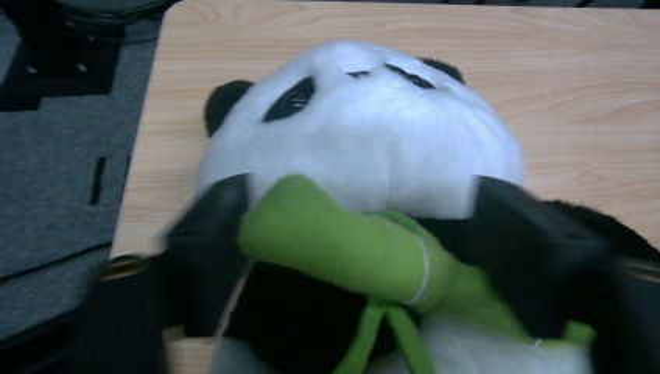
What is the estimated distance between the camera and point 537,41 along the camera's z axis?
0.306 meters

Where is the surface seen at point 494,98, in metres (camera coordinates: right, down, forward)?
(0.130, -0.070, 0.267)

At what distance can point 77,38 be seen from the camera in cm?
107.9

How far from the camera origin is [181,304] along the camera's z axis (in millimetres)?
65

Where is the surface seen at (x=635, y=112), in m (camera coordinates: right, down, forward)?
(0.247, -0.060, 0.271)

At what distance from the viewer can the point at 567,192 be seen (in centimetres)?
23.0

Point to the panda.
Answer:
(366, 133)

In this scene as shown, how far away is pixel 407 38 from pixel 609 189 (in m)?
0.193

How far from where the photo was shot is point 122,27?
3.689 ft

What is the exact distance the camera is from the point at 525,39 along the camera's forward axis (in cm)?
30.5

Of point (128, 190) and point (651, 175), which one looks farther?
point (651, 175)

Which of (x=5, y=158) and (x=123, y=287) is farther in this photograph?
(x=5, y=158)

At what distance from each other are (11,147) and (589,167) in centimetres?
123.3

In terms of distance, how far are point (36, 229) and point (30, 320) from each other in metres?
0.211

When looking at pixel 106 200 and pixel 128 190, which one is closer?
pixel 128 190

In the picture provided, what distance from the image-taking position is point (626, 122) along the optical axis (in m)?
0.265

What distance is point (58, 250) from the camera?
0.785m

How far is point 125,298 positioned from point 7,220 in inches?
41.66
